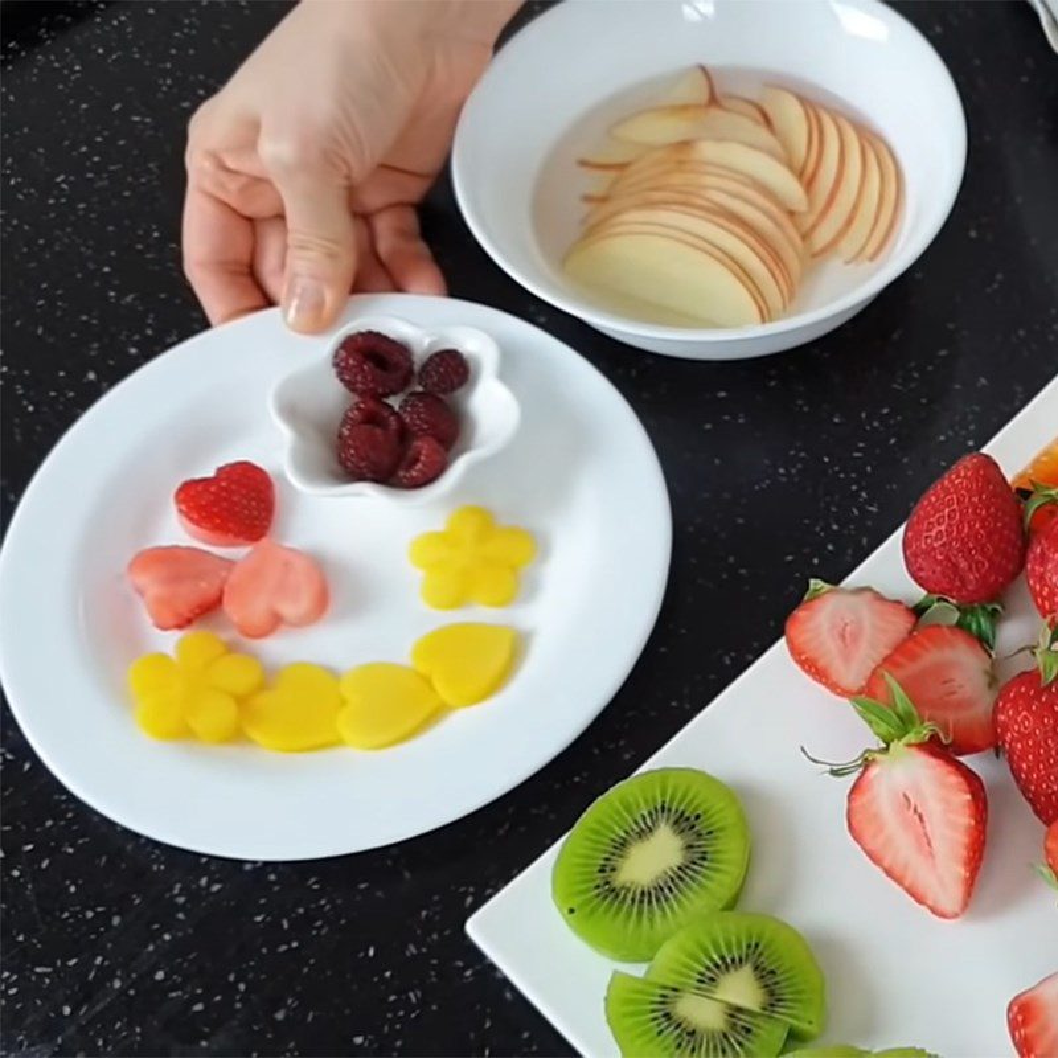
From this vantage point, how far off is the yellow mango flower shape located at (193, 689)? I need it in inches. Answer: 28.9
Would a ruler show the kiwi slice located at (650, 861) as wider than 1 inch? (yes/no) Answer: yes
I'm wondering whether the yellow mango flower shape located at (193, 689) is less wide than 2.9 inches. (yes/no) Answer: yes
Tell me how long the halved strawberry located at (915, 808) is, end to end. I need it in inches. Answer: 2.6
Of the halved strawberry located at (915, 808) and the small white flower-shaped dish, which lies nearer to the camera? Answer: halved strawberry
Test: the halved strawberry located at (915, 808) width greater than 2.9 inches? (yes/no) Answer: no
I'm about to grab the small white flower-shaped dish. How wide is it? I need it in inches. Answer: 2.9
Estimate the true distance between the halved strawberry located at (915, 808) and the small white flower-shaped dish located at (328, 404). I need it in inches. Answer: 9.6
